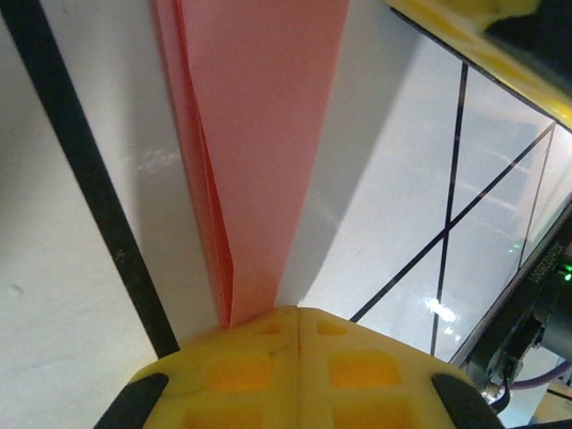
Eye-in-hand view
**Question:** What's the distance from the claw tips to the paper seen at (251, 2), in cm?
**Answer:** The paper seen at (251, 2) sits 6.8 cm from the gripper's fingertips.

